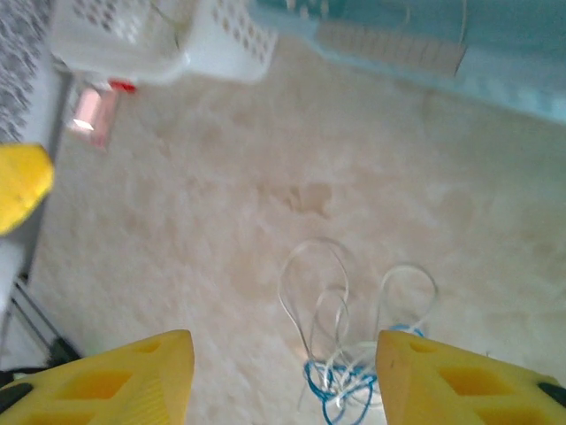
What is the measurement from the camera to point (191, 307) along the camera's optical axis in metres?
0.345

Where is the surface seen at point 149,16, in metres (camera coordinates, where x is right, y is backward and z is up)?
(-0.156, -0.402, 0.233)

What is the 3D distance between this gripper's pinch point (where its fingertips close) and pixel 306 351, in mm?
185

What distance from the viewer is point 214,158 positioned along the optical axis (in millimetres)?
348

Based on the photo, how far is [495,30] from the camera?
0.207 meters

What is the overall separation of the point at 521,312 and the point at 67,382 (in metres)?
0.212

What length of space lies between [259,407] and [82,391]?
251mm

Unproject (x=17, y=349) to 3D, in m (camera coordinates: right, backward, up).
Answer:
(-0.466, -0.603, -0.233)

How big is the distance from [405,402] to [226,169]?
0.940 feet

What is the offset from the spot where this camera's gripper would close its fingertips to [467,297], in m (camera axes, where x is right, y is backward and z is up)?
(0.108, -0.111, -0.013)

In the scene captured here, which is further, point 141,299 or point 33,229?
point 33,229

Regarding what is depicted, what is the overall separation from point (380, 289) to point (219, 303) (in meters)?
0.156

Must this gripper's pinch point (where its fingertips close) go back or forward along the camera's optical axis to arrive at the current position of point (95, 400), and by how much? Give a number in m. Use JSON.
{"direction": "back", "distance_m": 0.034}

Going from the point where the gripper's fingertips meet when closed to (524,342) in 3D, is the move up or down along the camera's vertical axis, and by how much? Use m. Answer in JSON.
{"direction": "down", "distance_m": 0.033}

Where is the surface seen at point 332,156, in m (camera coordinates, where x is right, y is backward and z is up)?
(0.038, -0.269, 0.046)

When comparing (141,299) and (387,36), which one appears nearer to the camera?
(387,36)

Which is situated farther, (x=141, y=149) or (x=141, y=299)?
(x=141, y=149)

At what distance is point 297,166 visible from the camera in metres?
0.286

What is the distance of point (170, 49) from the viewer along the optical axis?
40.0 centimetres

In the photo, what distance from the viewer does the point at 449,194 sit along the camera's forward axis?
0.216m

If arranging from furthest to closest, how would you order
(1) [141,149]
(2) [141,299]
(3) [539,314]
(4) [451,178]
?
1. (1) [141,149]
2. (2) [141,299]
3. (4) [451,178]
4. (3) [539,314]

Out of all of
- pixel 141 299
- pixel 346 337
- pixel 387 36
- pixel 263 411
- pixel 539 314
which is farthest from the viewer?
pixel 141 299

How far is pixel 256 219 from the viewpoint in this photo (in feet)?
1.009

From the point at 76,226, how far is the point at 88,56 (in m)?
0.292

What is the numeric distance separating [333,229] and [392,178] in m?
0.056

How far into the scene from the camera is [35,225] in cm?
63.9

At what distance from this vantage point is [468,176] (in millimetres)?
211
